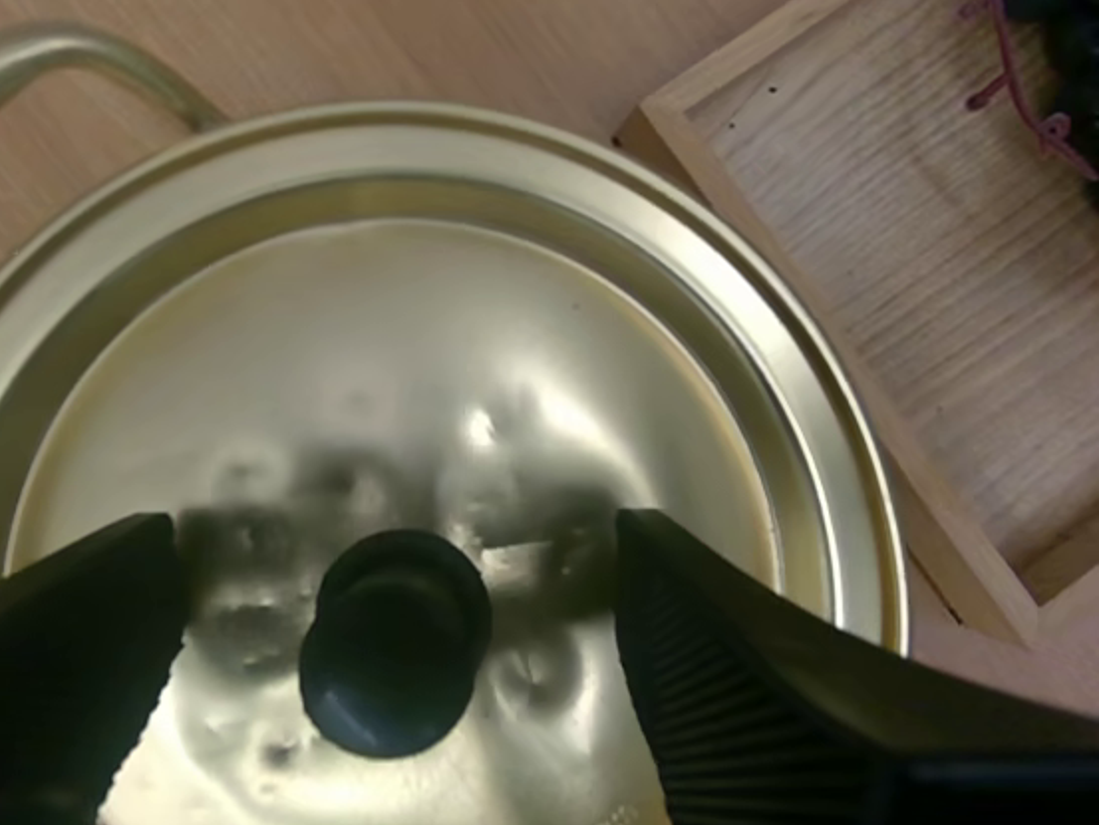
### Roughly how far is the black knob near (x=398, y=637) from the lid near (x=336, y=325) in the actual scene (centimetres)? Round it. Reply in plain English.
The Euclidean distance from the black knob near (x=398, y=637) to the lid near (x=336, y=325) measures 6 cm.

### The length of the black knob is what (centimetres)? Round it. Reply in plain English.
The actual length of the black knob is close to 3 cm.

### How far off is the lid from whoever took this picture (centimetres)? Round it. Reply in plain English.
Relative to the camera, the lid sits at a depth of 14 cm.

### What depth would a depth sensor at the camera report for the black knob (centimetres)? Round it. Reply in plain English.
The z-distance from the camera to the black knob is 10 cm.

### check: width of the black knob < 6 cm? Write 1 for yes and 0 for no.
1

